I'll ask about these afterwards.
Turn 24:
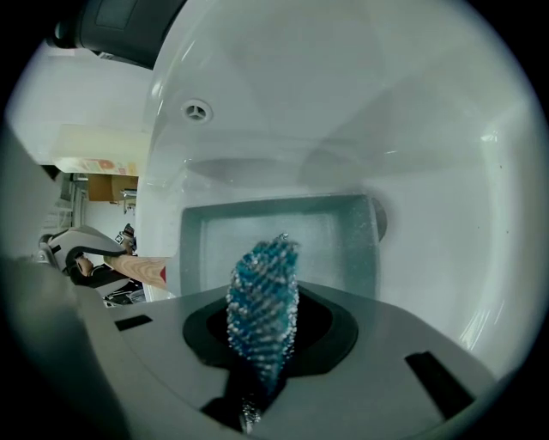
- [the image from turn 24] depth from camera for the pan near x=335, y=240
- 133 mm
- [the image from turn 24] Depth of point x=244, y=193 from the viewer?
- 179 mm
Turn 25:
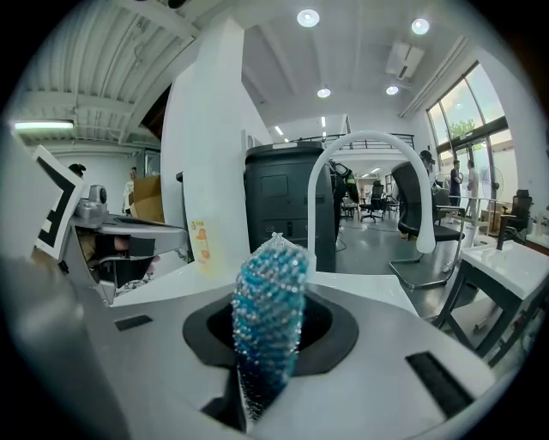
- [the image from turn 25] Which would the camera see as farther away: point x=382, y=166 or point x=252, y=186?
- point x=382, y=166
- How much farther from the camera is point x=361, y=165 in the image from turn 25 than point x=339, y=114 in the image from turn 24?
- 4063 mm
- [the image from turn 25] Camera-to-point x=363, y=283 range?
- 282 mm
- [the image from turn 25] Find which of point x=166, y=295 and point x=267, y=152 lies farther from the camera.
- point x=267, y=152
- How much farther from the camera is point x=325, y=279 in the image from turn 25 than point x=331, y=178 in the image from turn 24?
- 198 mm
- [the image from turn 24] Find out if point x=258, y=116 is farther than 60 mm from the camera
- yes
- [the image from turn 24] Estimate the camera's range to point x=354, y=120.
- 73 mm
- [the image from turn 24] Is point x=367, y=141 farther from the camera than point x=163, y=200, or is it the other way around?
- point x=163, y=200
